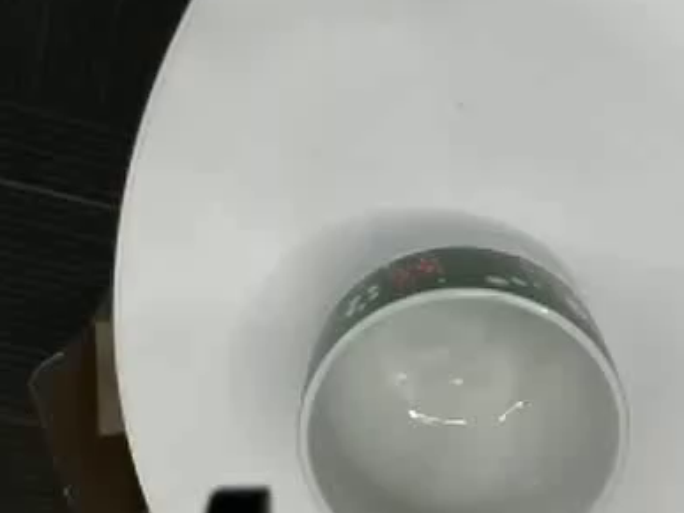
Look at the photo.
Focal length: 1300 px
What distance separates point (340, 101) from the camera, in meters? 0.507 meters
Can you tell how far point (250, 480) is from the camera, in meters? 0.563 meters
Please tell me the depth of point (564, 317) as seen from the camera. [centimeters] 44.8 centimeters
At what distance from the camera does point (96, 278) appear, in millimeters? 1260 millimeters
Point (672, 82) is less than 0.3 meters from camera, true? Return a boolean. false
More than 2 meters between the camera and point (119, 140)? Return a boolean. false
